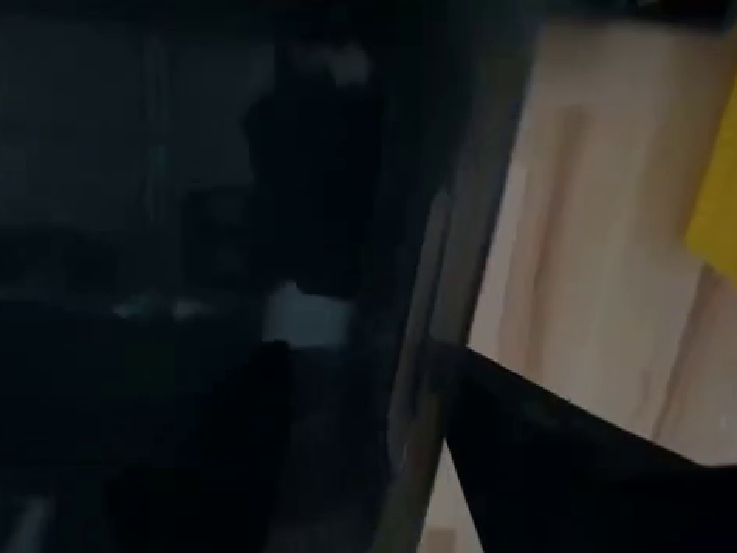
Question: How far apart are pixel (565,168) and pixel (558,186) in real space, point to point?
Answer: 0.009 meters.

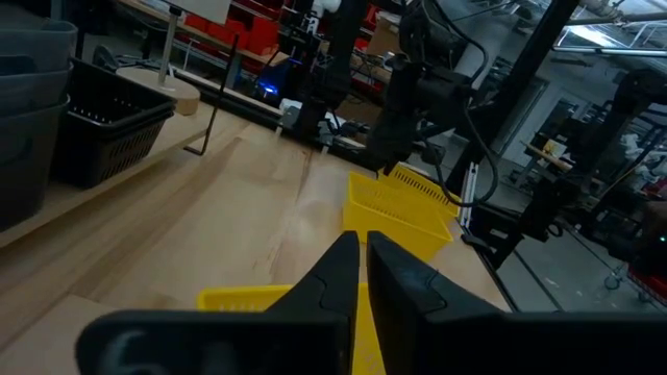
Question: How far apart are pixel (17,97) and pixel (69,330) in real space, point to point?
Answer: 0.150 meters.

